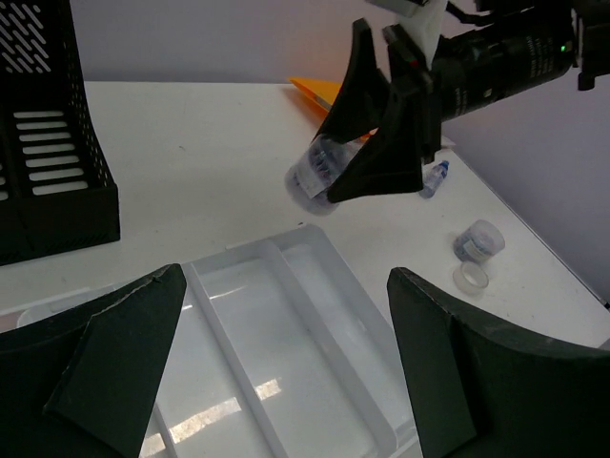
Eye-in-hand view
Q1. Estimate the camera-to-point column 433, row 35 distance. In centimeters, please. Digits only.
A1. 24.6

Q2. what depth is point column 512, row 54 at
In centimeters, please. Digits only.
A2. 26.8

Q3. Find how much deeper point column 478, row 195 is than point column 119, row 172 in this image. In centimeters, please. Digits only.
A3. 25.8

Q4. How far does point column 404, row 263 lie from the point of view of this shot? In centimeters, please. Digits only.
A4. 56.5

